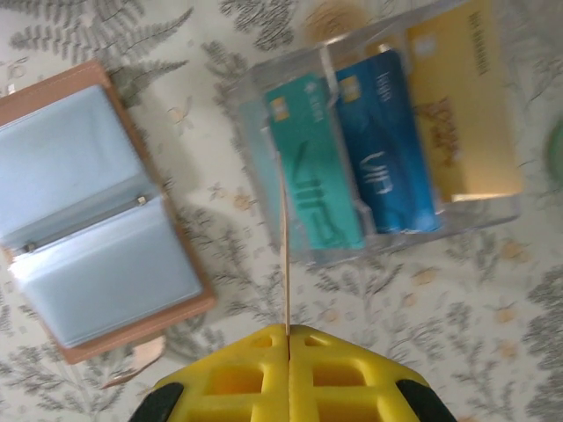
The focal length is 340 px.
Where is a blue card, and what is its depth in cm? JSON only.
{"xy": [383, 145], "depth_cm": 16.6}
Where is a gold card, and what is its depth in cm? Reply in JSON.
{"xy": [457, 105], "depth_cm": 15.5}
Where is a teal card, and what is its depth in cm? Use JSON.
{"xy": [312, 171], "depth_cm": 17.7}
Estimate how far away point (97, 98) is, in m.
0.19
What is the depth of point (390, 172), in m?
0.17
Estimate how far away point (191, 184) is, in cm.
20.8
